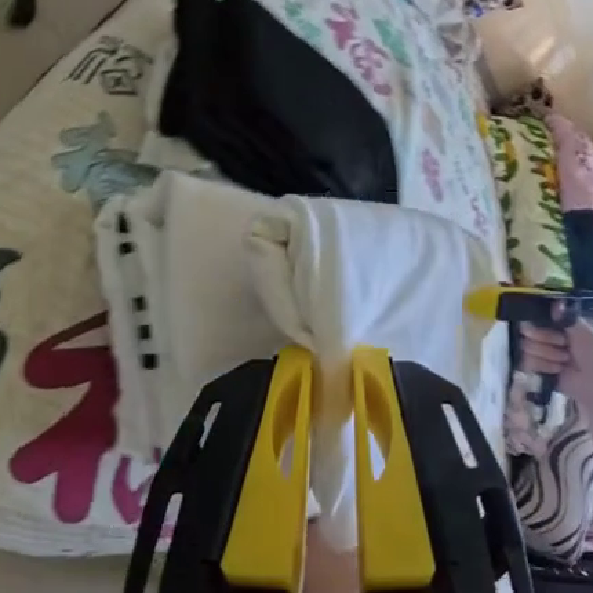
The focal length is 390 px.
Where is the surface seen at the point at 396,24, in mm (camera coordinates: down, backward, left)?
(-782, -930, -261)

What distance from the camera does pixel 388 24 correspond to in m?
0.873

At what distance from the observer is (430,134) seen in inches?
36.27

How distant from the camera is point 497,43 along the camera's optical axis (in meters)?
1.668

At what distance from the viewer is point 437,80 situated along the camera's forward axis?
3.611ft

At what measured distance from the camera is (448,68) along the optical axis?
125.7 cm

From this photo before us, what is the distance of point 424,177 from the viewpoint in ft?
2.713

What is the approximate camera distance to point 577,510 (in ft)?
2.905

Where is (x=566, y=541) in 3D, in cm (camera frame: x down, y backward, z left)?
(74.1, -84.2, -82.3)

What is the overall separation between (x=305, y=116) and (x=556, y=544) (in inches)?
50.84

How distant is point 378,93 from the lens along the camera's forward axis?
723 millimetres

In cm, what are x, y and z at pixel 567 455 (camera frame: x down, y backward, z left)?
(49.9, -97.4, -86.9)

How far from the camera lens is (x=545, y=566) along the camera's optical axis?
2.774 ft
